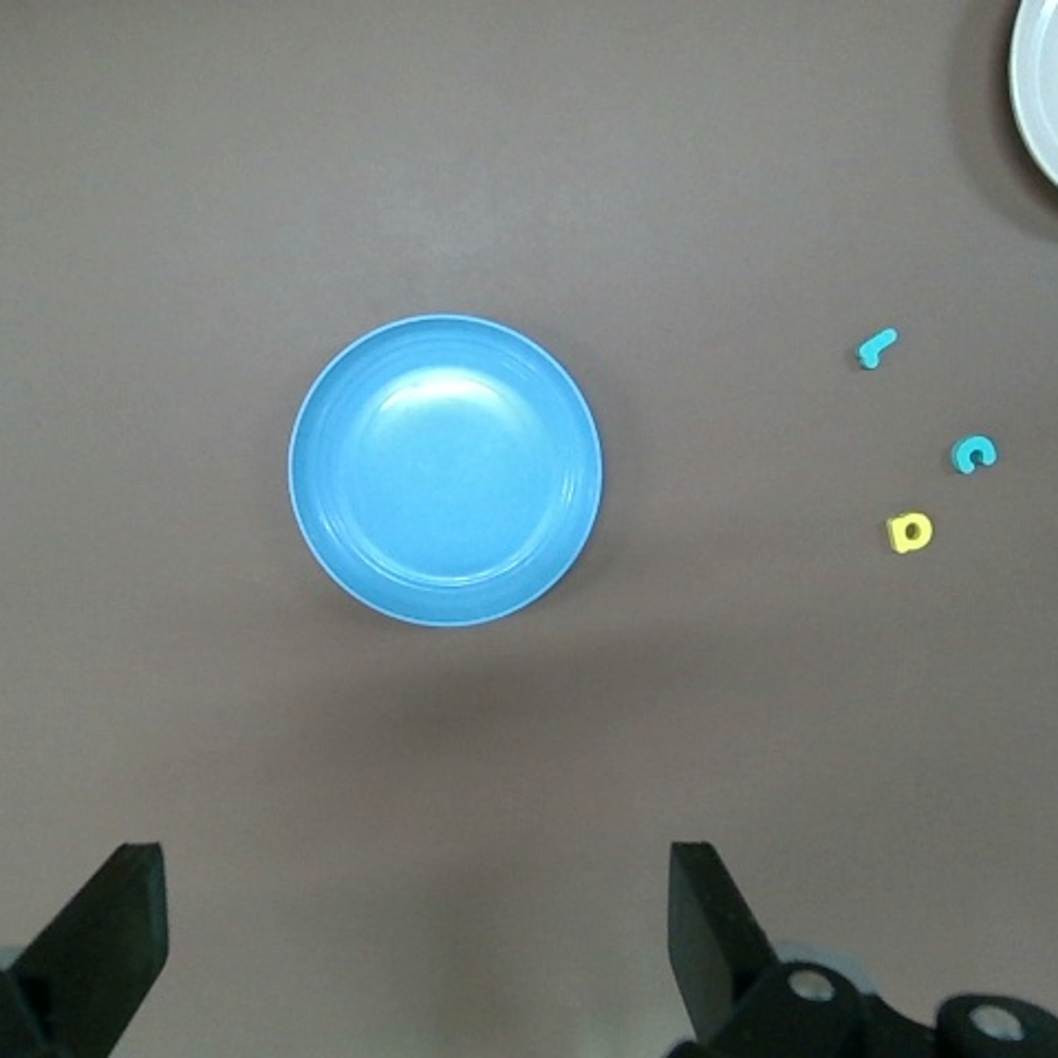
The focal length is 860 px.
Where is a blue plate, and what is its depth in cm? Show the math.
Pixel: (446, 441)
Edge pixels: (289, 470), (600, 470)
Span in the image = 600 - 289 = 311 px
Actual span ≈ 19.5 cm
Distance from the camera = focal length · actual span / span in the image = 860 · 19.5 / 311 = 53.9 cm
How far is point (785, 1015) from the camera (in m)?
0.099
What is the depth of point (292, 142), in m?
0.525
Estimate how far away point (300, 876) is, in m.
0.606
